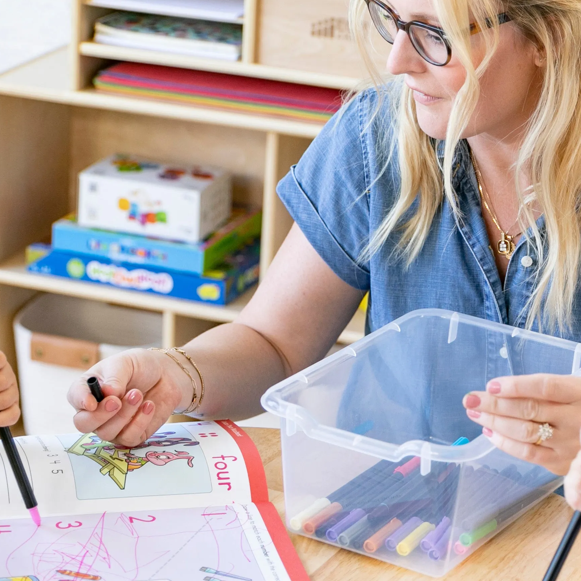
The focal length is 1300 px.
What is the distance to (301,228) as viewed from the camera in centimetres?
160

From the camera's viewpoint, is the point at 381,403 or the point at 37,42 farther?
the point at 37,42

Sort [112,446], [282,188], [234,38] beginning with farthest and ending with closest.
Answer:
1. [234,38]
2. [282,188]
3. [112,446]

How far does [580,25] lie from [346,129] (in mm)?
320

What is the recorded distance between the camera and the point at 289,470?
1147 millimetres

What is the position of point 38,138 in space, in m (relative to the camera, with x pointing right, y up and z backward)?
(-0.50, 0.30, -2.57)

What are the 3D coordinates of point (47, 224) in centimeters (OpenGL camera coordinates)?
(-50, 14, -267)

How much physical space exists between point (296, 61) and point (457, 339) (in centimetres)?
94

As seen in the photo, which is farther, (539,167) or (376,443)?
(539,167)

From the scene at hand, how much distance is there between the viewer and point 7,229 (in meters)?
2.53

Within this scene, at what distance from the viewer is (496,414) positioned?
1073 millimetres

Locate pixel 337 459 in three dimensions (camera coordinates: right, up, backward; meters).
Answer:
(0.04, -0.15, -1.15)

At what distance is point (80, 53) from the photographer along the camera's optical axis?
2.30m

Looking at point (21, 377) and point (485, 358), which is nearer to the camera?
point (485, 358)

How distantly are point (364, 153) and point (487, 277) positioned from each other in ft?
0.68

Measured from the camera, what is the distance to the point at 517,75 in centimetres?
139

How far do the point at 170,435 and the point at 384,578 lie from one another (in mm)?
295

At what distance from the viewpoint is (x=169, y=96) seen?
2315 millimetres

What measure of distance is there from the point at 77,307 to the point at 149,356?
140cm

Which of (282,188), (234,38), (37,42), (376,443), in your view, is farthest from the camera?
(37,42)

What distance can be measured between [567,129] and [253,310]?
44 centimetres

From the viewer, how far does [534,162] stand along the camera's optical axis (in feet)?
4.70

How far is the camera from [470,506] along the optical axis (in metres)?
1.13
